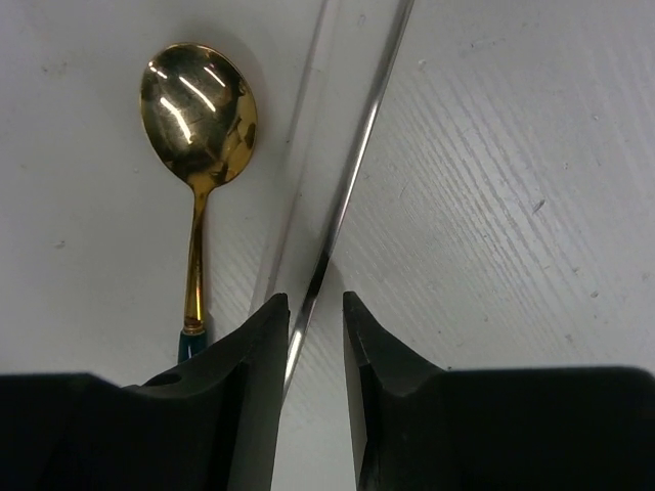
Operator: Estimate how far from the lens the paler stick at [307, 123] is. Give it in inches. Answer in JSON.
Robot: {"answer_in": 6}
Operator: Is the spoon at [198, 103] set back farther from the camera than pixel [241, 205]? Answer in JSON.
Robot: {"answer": false}
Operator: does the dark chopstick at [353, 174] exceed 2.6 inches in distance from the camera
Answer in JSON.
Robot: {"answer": true}
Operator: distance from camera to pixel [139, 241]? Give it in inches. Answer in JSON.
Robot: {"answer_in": 6}
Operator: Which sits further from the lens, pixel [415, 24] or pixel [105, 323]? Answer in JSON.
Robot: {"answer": "pixel [105, 323]"}
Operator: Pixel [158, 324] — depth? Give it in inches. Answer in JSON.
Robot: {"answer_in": 6}
